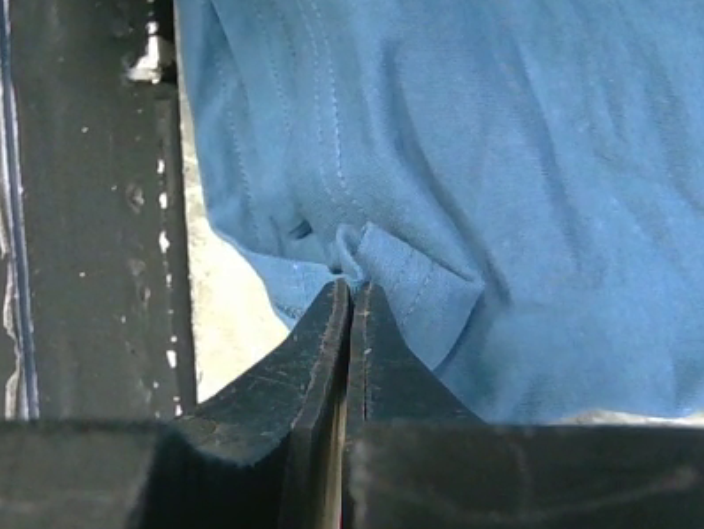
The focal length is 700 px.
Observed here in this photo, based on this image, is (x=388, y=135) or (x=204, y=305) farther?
(x=204, y=305)

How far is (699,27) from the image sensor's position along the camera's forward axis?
16.2 cm

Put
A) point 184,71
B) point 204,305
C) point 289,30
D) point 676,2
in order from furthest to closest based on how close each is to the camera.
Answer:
point 204,305 > point 184,71 > point 289,30 > point 676,2

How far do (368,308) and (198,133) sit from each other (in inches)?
4.07

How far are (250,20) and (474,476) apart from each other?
183mm

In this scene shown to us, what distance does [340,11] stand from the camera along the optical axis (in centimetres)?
16.6

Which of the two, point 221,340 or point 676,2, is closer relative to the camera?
point 676,2

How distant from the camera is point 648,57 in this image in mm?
166

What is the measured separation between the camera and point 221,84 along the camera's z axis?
0.202 m

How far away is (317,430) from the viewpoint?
0.078m

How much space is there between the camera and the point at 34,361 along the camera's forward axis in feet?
0.834

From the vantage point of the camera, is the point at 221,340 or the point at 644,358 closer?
the point at 644,358

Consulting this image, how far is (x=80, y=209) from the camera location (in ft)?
0.790

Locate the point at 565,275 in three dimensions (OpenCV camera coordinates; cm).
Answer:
(5.4, 0.3, 17.5)

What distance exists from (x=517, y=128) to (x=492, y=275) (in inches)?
1.49

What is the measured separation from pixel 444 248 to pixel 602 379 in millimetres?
52

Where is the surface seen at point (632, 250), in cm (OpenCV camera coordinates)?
(7.1, -0.4, 17.2)

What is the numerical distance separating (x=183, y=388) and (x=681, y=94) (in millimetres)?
174

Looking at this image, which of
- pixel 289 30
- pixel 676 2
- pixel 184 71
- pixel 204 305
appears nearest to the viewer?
pixel 676 2

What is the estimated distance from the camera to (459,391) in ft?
0.595

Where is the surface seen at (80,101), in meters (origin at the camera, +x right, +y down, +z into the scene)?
(-0.092, -0.055, 0.236)

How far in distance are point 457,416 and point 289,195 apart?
0.113 metres

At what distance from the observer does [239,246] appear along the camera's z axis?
0.193 metres
